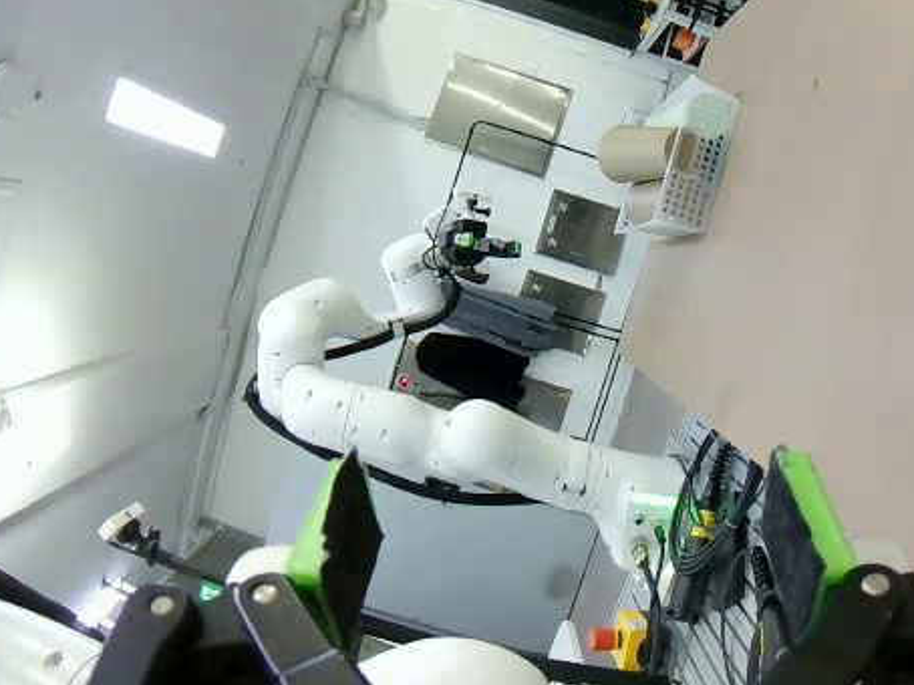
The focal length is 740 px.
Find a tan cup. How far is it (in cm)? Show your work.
Pixel: (631, 154)
Endpoints: (647, 127), (647, 180)
Span in pixels = 180 - 127 = 53 px
Actual span ~ 7.2 cm
Depth = focal length * actual span / span in pixels = 740 * 7.2 / 53 = 100.5 cm
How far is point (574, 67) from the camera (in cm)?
428.3
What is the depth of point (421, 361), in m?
3.938
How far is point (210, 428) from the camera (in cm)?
379.9
